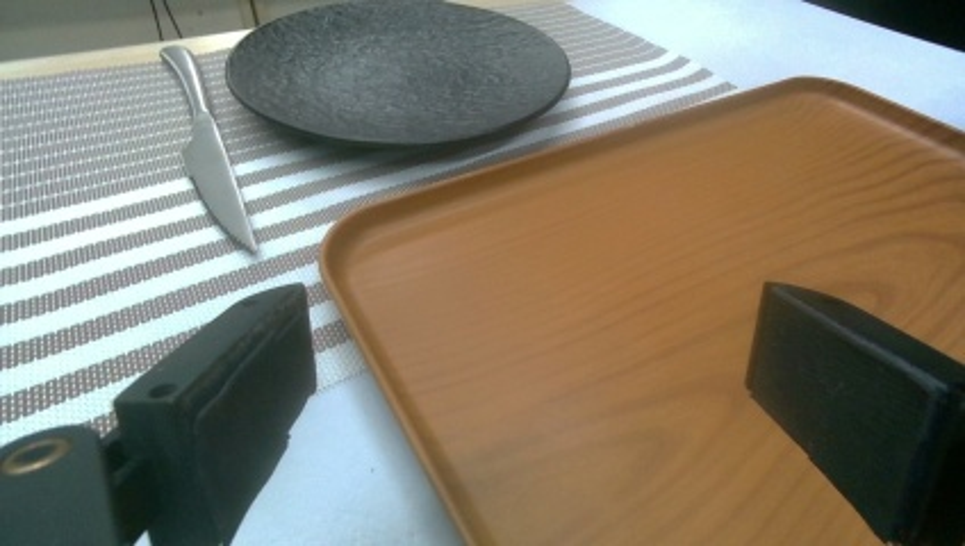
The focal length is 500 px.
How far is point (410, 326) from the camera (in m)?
0.19
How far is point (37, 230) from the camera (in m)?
0.21
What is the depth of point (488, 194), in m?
0.24
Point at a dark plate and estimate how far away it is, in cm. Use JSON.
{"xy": [367, 73], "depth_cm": 31.6}
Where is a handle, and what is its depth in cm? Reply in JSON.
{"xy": [176, 53], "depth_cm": 33.0}
